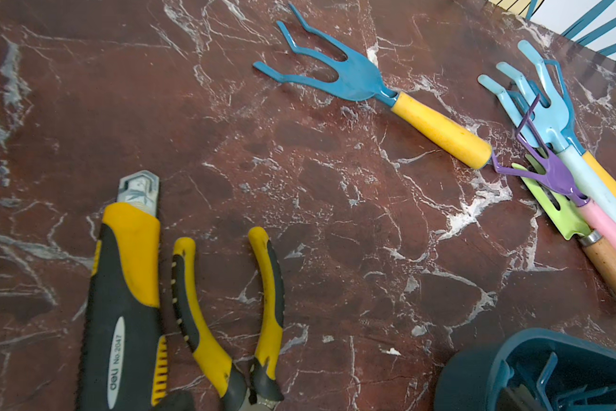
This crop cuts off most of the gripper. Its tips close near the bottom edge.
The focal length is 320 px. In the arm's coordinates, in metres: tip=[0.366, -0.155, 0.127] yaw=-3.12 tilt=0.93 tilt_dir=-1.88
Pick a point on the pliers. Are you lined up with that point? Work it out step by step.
Pliers: pixel (251, 400)
Spot straight below the gripper: (274, 384)
Gap right in the image ≈ -0.011 m
Gap up in the image ≈ -0.007 m
Image right, in the arm's axes = (cos(yaw), sin(yaw)) = (cos(-3.12), sin(-3.12)) = (-1.000, -0.022)
Image up, in the arm's axes = (-sin(yaw), cos(yaw)) = (0.022, -1.000)
Move = gap right × image right + gap up × image up = -0.011 × (-1.000, -0.022) + (-0.007) × (0.022, -1.000) = (0.011, 0.007) m
New position = tip + move = (0.366, -0.155) + (0.011, 0.007) = (0.377, -0.148) m
Length of the move = √(0.011² + 0.007²) = 0.013 m
Lined up (within 0.02 m)? 0.013 < 0.02, so yes
